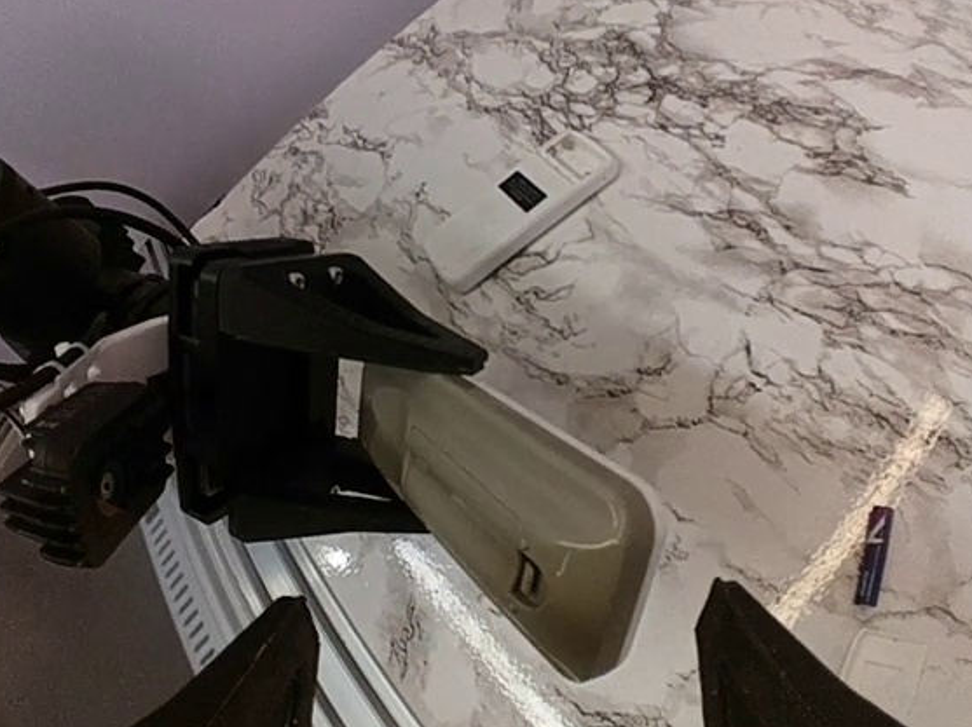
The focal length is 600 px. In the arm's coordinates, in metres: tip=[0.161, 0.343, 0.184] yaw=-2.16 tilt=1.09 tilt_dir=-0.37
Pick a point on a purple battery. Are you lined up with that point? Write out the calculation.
Purple battery: at (882, 516)
Going straight down, the gripper lands at: (551, 631)
Error right in the picture ≈ 0.104 m
Error up in the picture ≈ 0.037 m
Picture right, in the arm's axes = (cos(yaw), sin(yaw)) = (cos(-2.16), sin(-2.16)) = (-0.556, -0.831)
Picture up, in the arm's axes = (-sin(yaw), cos(yaw)) = (0.831, -0.556)
Move = error right × picture right + error up × picture up = 0.104 × (-0.556, -0.831) + 0.037 × (0.831, -0.556) = (-0.027, -0.107) m
New position = tip + move = (0.161, 0.343) + (-0.027, -0.107) = (0.134, 0.236) m
Distance to move = √((-0.027)² + (-0.107)²) = 0.110 m
Lined up (within 0.02 m)? 0.110 ≥ 0.02, so no
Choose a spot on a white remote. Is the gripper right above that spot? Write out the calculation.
White remote: at (552, 182)
Going straight down, the gripper lands at: (551, 631)
Error right in the picture ≈ -0.028 m
Error up in the picture ≈ 0.270 m
Picture right, in the arm's axes = (cos(yaw), sin(yaw)) = (cos(-2.16), sin(-2.16)) = (-0.556, -0.831)
Picture up, in the arm's axes = (-sin(yaw), cos(yaw)) = (0.831, -0.556)
Move = error right × picture right + error up × picture up = -0.028 × (-0.556, -0.831) + 0.270 × (0.831, -0.556) = (0.240, -0.127) m
New position = tip + move = (0.161, 0.343) + (0.240, -0.127) = (0.401, 0.216) m
Distance to move = √(0.240² + (-0.127)²) = 0.272 m
Lined up (within 0.02 m)? 0.272 ≥ 0.02, so no
